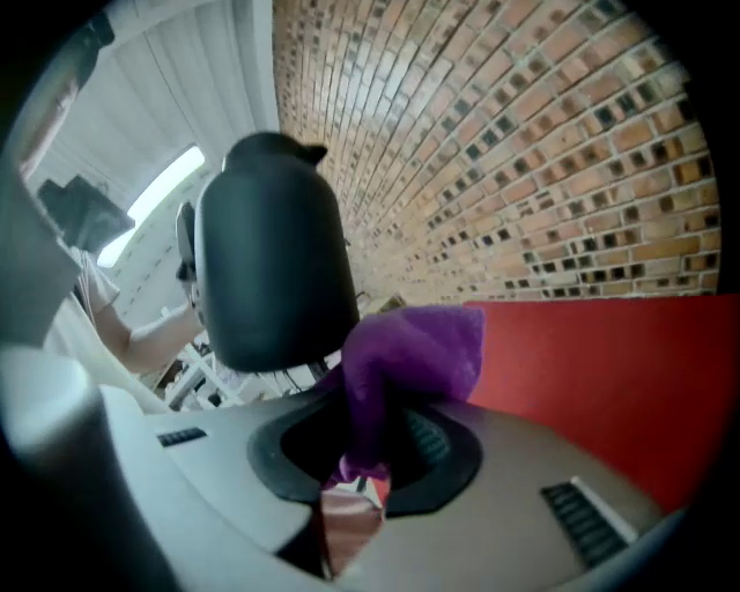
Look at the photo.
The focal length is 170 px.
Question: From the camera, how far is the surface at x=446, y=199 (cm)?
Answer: 63.0

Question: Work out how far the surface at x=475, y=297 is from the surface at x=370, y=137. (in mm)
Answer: 998

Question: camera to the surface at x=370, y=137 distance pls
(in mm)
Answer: 638

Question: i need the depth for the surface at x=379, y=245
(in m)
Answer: 1.353

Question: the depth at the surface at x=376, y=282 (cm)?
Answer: 207.1

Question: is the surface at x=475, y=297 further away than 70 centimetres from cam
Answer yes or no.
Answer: Yes.

